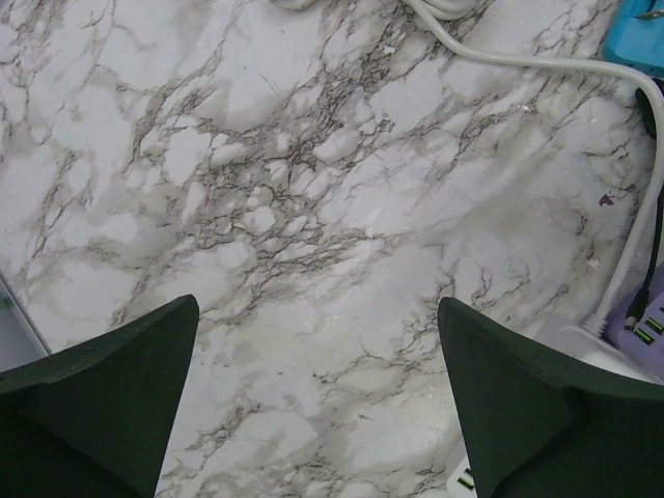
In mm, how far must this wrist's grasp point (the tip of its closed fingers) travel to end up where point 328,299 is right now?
203

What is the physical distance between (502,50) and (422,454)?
32.7 cm

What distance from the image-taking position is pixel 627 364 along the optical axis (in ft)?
0.718

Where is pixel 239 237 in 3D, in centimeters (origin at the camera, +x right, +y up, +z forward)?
(-8.7, 1.5, 36.8)

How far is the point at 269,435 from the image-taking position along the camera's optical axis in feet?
1.243

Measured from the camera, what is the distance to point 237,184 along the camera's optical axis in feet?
1.194

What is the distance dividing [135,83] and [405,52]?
0.832 ft

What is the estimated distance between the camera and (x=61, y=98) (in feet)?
1.337

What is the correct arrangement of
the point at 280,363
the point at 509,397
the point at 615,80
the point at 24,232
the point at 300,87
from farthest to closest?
the point at 24,232, the point at 280,363, the point at 300,87, the point at 615,80, the point at 509,397

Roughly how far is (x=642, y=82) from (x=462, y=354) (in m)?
0.248

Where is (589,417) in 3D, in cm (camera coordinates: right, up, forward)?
(3.9, -2.5, 6.2)

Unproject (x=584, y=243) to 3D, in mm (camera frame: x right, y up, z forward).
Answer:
(182, 8, 294)

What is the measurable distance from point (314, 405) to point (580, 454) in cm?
32.1

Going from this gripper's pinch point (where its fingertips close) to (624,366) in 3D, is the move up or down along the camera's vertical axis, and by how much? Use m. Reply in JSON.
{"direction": "down", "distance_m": 0.042}

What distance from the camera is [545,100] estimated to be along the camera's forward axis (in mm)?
292

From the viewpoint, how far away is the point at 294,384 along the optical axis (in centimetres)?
36.7

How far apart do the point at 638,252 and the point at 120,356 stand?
12.94 inches

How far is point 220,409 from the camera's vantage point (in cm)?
39.1

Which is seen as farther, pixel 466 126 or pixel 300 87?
pixel 300 87

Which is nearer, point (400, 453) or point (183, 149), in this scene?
point (400, 453)

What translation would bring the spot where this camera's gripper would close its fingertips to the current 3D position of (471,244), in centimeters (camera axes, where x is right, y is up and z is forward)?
(11.2, 2.6, 16.6)

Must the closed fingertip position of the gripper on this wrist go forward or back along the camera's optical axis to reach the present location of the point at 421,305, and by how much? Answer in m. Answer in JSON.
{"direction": "forward", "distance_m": 0.181}

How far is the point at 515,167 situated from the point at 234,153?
23.3cm

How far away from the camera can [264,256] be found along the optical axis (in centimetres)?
36.3

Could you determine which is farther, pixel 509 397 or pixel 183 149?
pixel 183 149

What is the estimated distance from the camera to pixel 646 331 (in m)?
0.268

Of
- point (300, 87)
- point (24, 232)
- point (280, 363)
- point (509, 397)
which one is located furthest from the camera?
point (24, 232)
